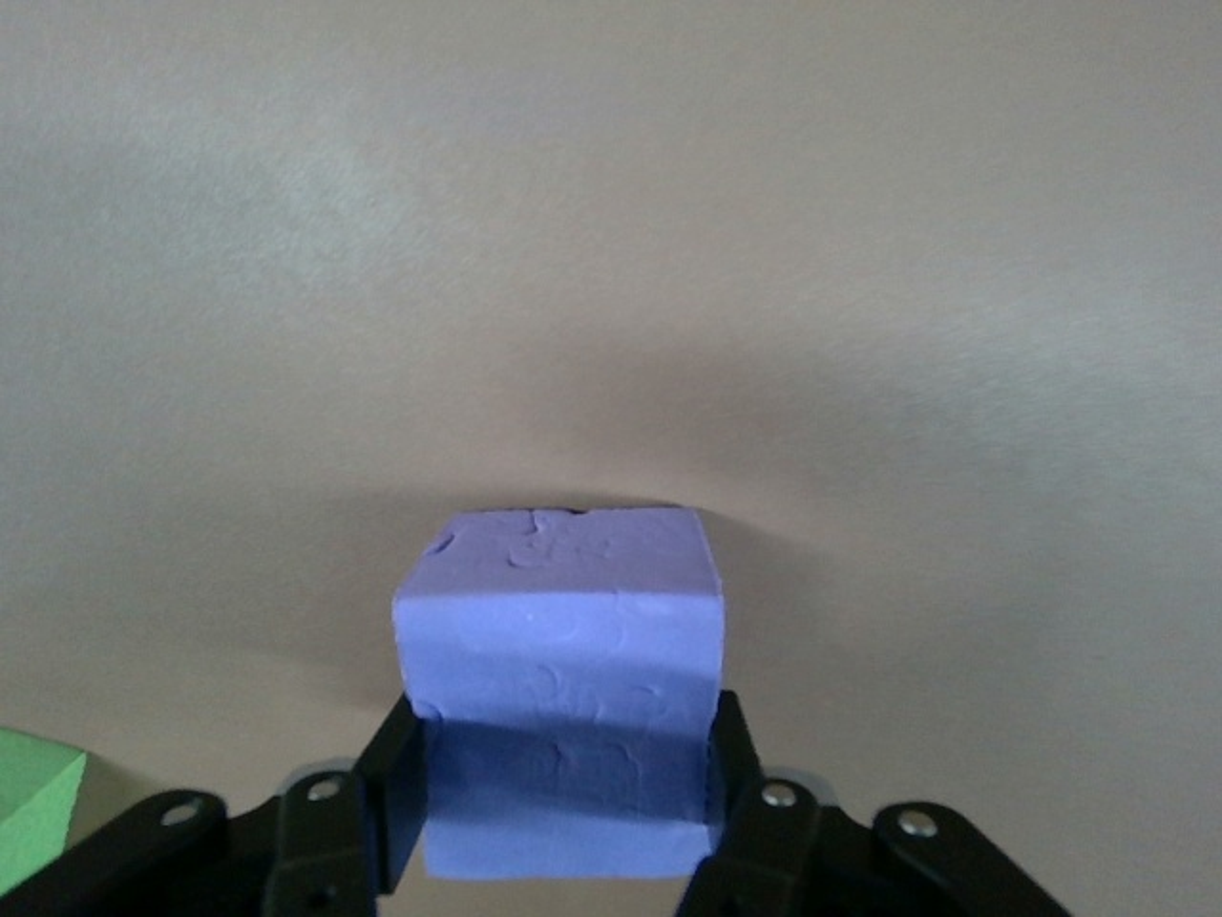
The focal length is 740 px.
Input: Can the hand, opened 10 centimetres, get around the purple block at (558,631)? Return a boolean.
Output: true
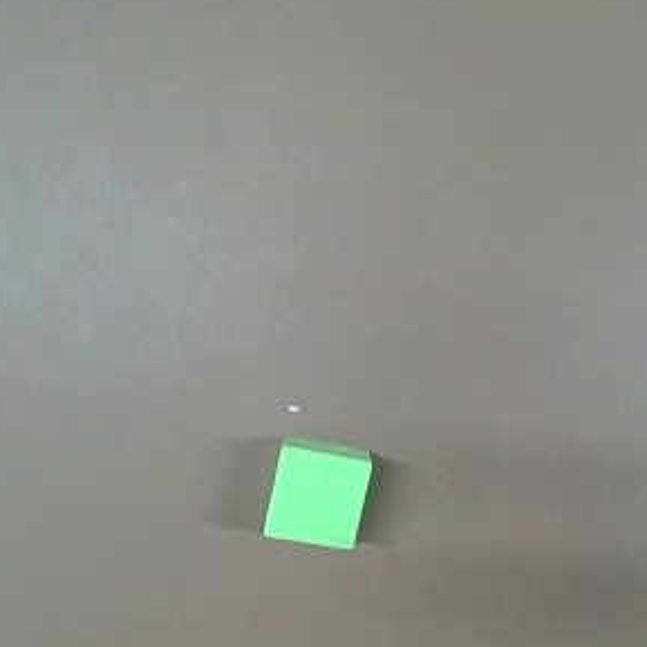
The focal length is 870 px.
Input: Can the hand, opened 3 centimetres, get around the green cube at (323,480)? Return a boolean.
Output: false
